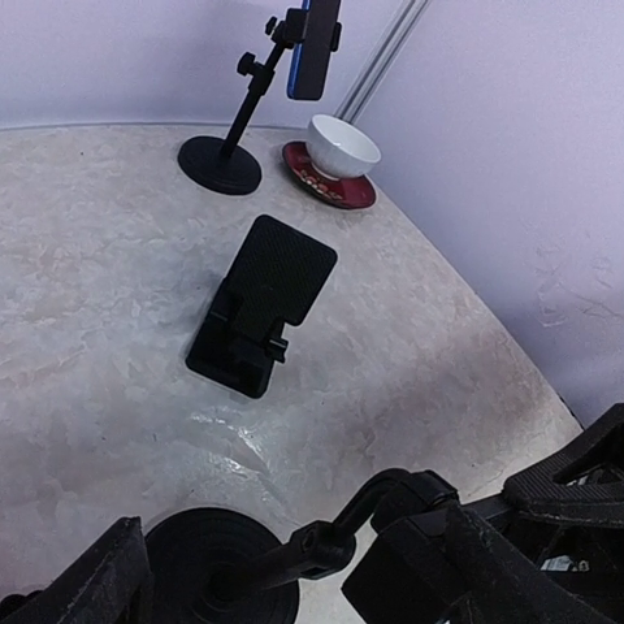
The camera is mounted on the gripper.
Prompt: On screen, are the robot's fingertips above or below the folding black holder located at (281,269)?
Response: In the picture, the robot's fingertips are below the folding black holder located at (281,269).

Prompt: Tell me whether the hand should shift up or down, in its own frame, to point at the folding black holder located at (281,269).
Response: It's down.

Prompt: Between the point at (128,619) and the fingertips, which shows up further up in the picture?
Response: The fingertips are further up in the picture.

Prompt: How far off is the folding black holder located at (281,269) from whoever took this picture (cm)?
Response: It's 34.3 cm away.

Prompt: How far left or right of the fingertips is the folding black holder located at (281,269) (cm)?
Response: 0.6 cm left, more or less.

